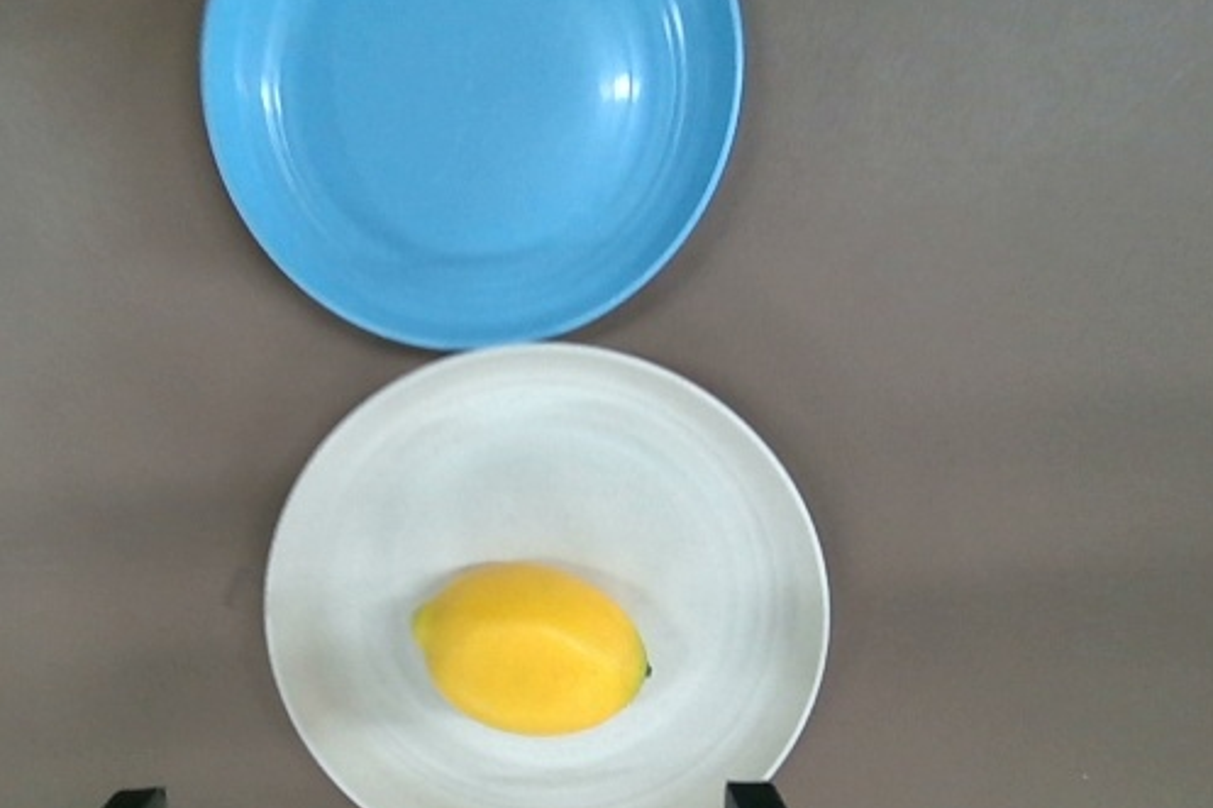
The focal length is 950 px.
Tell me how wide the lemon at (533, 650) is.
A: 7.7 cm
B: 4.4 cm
A
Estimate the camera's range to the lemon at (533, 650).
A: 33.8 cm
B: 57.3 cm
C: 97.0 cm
A
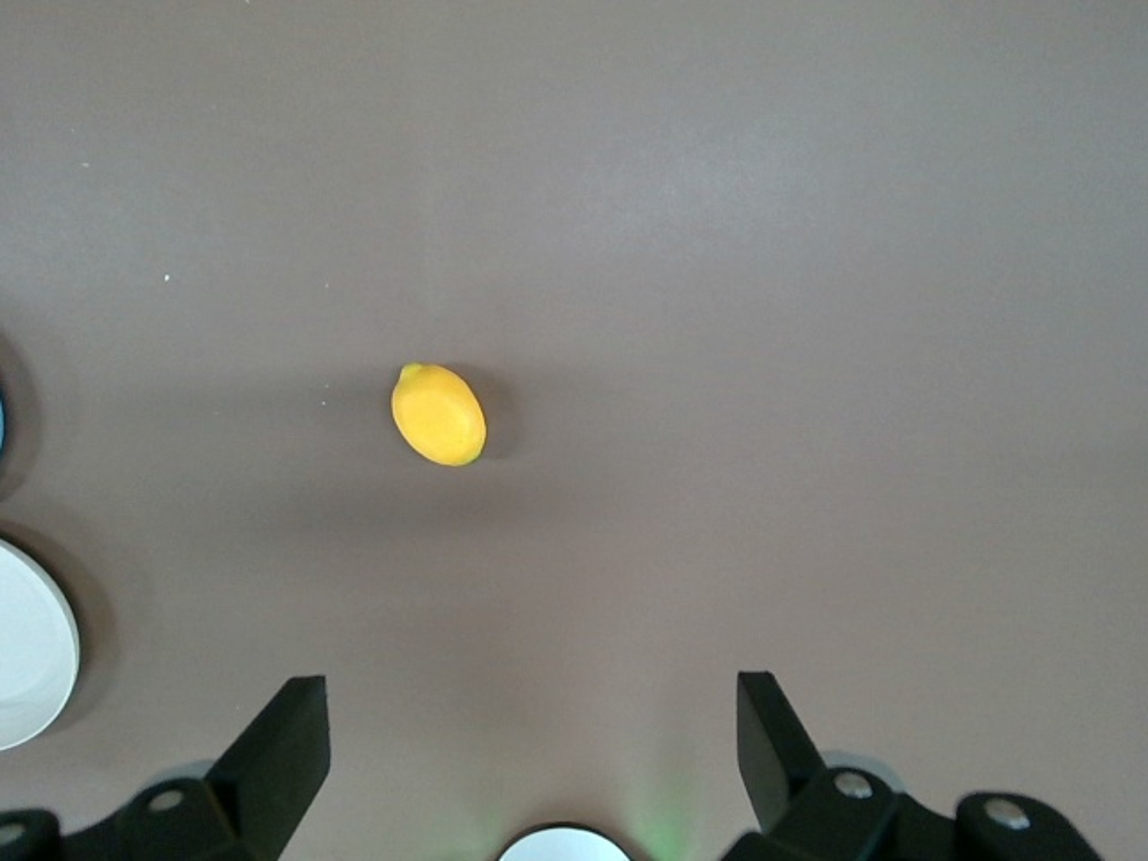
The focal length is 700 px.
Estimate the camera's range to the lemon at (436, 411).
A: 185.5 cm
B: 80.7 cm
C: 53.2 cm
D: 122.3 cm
C
